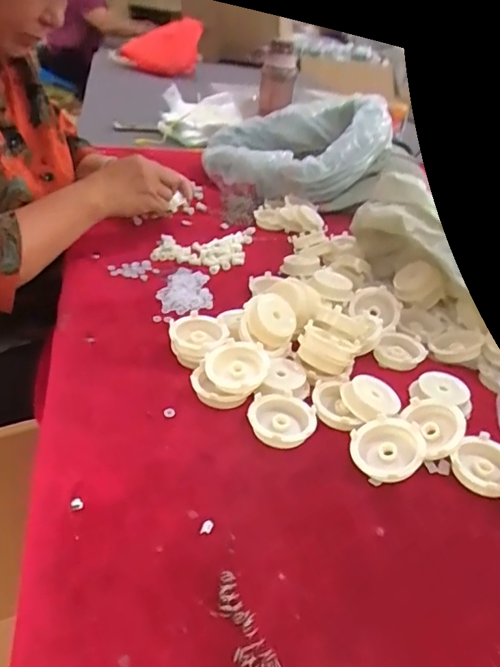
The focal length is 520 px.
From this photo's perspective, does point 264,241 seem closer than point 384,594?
No

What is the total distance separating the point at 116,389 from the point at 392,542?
264mm

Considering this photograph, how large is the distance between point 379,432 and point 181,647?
0.756 feet

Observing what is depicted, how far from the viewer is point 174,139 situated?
4.390ft

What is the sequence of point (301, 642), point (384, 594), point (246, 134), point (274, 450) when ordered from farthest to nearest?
point (246, 134) > point (274, 450) > point (384, 594) > point (301, 642)

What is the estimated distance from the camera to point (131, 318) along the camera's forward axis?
582 mm

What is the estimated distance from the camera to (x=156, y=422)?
1.472ft

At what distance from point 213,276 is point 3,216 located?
0.260 m

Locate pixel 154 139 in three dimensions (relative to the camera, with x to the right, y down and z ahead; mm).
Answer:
(-247, -501, 1345)

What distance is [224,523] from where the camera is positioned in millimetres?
372

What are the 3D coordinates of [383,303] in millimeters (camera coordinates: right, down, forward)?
(157, -35, 611)

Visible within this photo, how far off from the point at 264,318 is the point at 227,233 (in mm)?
329

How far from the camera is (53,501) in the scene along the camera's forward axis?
1.219 feet

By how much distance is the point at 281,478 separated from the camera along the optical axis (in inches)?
16.24

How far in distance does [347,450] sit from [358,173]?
635mm

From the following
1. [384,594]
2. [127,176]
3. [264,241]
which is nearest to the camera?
[384,594]

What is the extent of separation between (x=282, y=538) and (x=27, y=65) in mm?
706

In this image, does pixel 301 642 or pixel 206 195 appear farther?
pixel 206 195

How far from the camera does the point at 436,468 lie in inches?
17.30

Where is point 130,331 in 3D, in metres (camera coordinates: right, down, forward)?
(-0.129, -0.003, 0.559)

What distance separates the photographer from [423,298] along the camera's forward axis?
24.71 inches

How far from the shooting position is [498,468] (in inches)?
17.13

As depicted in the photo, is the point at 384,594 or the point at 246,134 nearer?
the point at 384,594
